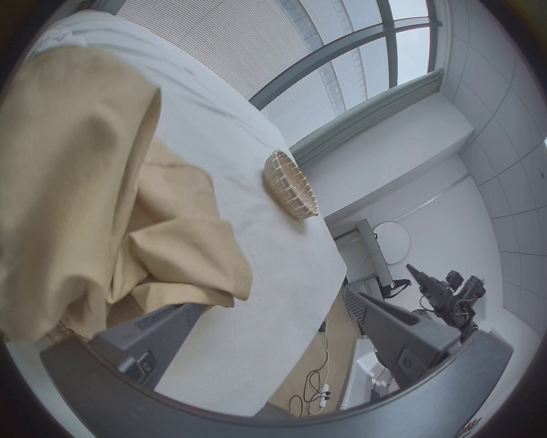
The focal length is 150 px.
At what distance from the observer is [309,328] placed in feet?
0.985

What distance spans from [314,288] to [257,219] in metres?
0.271

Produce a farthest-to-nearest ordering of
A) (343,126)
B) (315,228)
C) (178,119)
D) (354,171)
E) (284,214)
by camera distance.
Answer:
(354,171) > (343,126) > (315,228) > (284,214) > (178,119)

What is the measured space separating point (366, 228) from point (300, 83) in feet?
6.045

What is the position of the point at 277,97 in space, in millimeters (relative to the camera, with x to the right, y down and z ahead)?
(42, -1071, 1075)

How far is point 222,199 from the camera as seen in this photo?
0.896ft

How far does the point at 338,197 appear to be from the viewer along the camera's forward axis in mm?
1727

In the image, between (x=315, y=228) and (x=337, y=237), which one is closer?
(x=315, y=228)

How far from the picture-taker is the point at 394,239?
1854mm

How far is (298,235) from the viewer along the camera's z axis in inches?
18.58

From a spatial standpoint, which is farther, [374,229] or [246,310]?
[374,229]

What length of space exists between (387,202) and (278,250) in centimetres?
240.6

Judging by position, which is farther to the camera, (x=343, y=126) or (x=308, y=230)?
(x=343, y=126)

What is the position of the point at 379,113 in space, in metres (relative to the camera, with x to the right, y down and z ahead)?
(1.297, -1.290, 1.307)

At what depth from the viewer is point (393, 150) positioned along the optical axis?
4.488 ft

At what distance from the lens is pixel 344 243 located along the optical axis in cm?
221.9

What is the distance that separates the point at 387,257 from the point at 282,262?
2.379m

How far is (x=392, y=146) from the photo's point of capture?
1.370 meters

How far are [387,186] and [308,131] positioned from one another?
1172mm

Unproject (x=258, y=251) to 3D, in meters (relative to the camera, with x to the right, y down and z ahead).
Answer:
(-0.028, 0.065, 0.289)

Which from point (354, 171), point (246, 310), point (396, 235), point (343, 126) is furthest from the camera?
point (396, 235)

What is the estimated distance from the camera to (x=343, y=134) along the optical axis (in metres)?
1.523

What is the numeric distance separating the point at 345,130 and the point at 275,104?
36.32 inches
